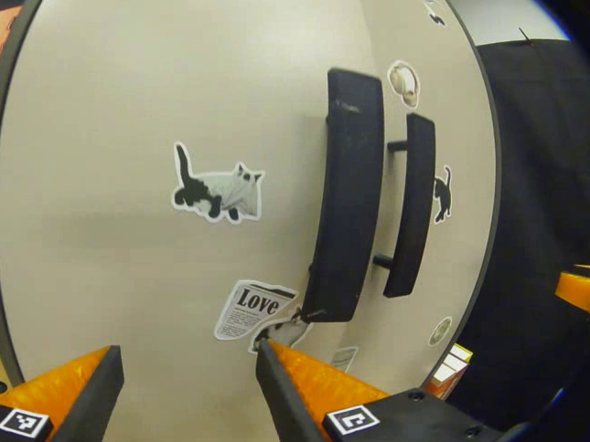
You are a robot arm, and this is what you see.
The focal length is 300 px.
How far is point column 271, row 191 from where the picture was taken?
Close to 18.5 centimeters.

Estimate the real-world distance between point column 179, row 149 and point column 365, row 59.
Somewhere around 17.2 centimeters.

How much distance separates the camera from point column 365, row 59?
Around 20.3 centimeters.

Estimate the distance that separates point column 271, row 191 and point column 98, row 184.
Roughly 10.8 centimeters.

